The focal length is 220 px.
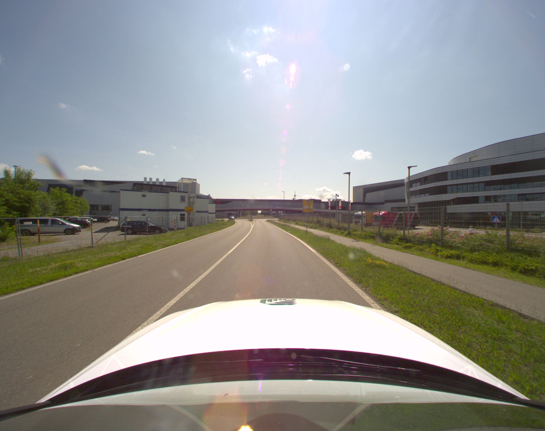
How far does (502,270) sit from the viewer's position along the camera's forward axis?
250 inches

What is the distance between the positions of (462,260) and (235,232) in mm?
16984

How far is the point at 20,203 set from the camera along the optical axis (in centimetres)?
2578

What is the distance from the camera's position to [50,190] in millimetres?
37971

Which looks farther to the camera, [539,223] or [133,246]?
[133,246]

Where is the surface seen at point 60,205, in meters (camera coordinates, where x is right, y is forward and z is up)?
(-36.86, 38.47, 1.78)

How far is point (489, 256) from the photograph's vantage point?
23.1 ft

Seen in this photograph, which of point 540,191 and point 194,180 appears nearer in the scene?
point 194,180

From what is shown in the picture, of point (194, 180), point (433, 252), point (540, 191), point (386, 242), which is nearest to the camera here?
point (433, 252)

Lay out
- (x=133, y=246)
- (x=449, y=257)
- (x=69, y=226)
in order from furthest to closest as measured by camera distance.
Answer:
1. (x=69, y=226)
2. (x=133, y=246)
3. (x=449, y=257)

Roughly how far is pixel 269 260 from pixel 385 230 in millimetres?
9934

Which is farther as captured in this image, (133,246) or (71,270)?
(133,246)

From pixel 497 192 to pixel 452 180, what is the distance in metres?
10.7

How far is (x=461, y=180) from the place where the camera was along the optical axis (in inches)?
2510

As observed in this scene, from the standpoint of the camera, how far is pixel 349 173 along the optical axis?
17.9 meters

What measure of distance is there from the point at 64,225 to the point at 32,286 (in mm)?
25941

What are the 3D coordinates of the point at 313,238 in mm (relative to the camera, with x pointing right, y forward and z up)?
(2602, 13930, -1429)

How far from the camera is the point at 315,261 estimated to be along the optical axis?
7.22 metres

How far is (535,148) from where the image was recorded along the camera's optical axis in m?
53.1

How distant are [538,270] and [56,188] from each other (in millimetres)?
58102

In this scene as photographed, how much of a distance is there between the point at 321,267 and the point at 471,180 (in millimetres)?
79051

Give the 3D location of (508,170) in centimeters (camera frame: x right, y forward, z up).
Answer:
(6071, 5562, 1142)

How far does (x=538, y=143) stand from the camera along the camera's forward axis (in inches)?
2075
